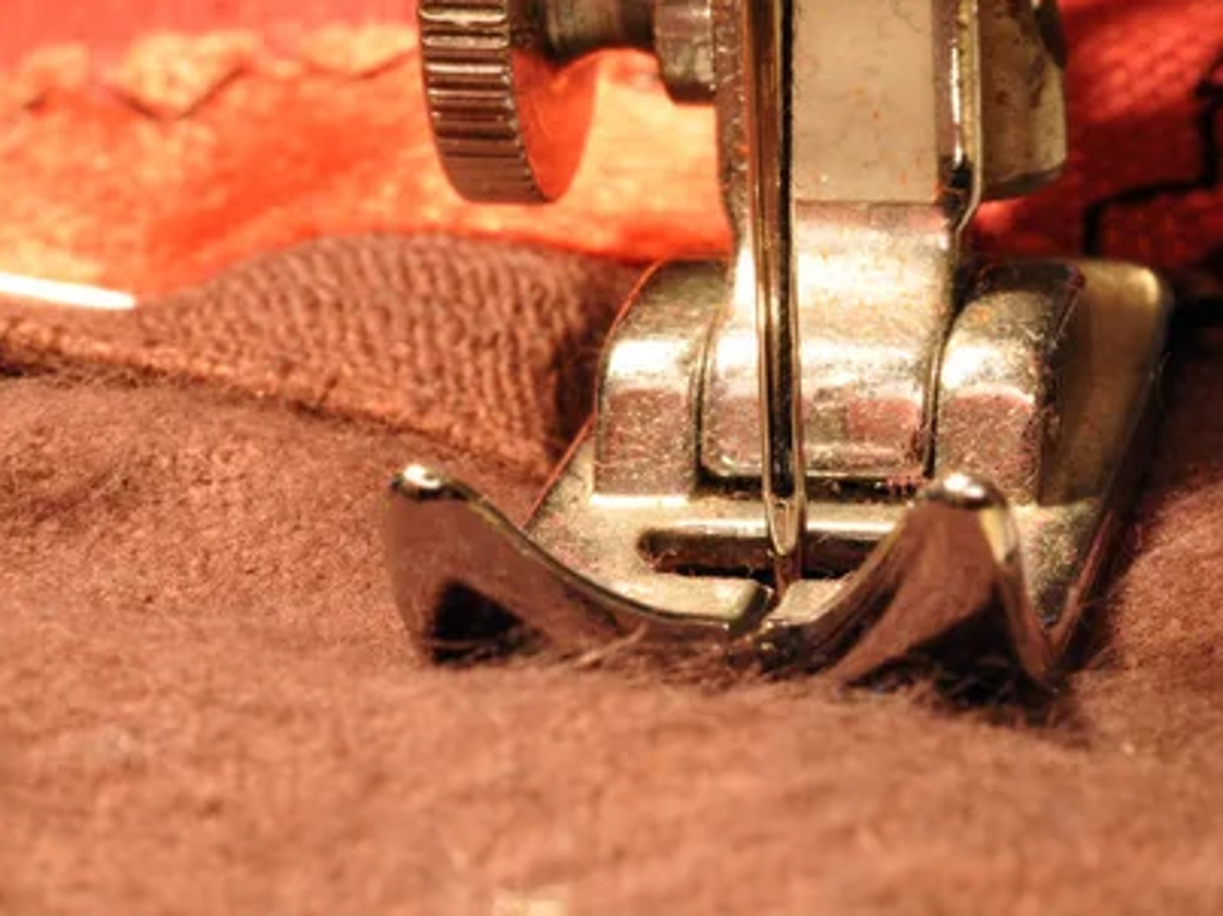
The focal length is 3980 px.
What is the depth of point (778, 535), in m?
0.119
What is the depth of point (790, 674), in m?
0.112
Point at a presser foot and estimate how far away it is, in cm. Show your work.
Location: (866, 538)
Endpoints: (399, 605), (1139, 435)
Size in the image = √((1139 - 399)² + (605 - 435)²) = 759 px
Actual size ≈ 2.3 cm
Depth = focal length × actual size / size in the image = 3980 × 2.3 / 759 = 12.1 cm
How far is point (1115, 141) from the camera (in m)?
0.158
